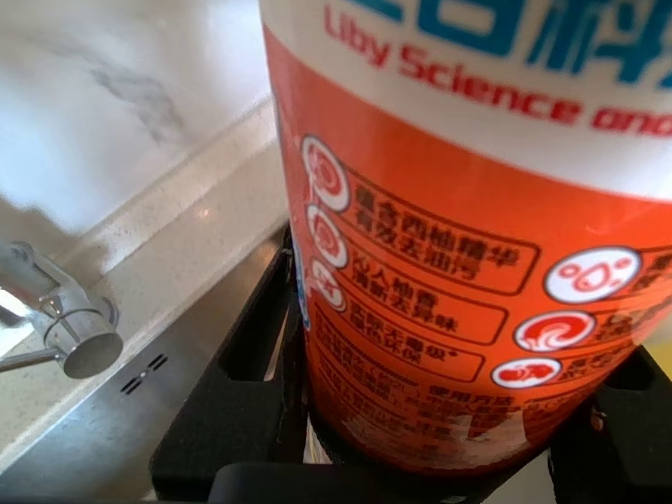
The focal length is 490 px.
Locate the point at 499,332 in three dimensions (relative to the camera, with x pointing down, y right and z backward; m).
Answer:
(0.010, 0.021, -0.060)

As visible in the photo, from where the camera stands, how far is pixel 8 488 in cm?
42.7

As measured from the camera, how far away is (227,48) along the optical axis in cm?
48.1

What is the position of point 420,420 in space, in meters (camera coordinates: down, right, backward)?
(0.027, 0.014, -0.078)

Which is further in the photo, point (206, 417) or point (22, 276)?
point (22, 276)

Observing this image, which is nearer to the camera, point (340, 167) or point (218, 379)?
point (340, 167)

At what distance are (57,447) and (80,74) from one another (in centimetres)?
32.2

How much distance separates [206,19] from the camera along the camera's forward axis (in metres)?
0.448

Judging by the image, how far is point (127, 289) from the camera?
1.617 feet

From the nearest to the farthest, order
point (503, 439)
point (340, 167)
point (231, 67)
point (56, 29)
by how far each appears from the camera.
point (340, 167)
point (503, 439)
point (56, 29)
point (231, 67)

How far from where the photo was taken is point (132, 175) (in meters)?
0.477

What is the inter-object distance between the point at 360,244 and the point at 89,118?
0.432m

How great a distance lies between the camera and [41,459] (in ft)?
1.450

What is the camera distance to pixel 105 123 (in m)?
0.434

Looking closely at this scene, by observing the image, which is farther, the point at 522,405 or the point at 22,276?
the point at 22,276

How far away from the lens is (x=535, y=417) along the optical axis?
7.7 centimetres

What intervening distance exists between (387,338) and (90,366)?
386 millimetres

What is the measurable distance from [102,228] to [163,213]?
0.197 ft

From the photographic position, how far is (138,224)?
50.5 cm

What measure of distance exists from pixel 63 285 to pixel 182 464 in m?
0.391

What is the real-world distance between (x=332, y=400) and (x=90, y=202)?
43.8cm

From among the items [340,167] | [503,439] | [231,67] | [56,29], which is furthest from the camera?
[231,67]

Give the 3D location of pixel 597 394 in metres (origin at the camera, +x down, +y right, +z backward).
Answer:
(0.025, 0.046, -0.083)
